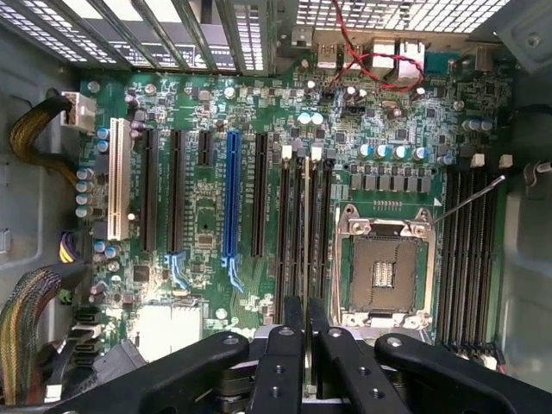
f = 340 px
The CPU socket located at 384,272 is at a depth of 254 millimeters.
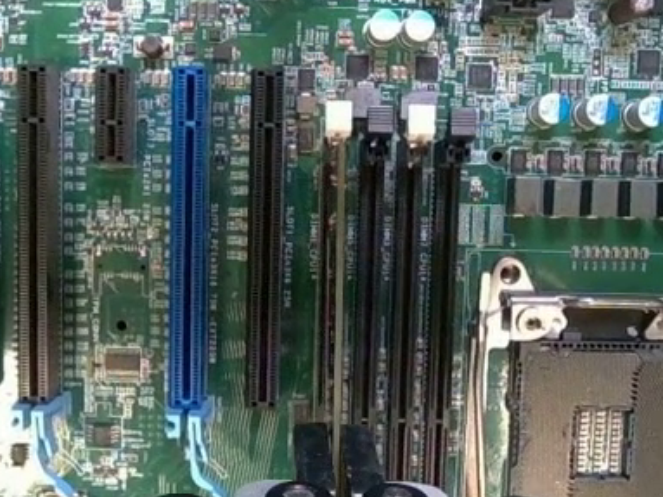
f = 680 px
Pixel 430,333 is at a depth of 189 millimeters.
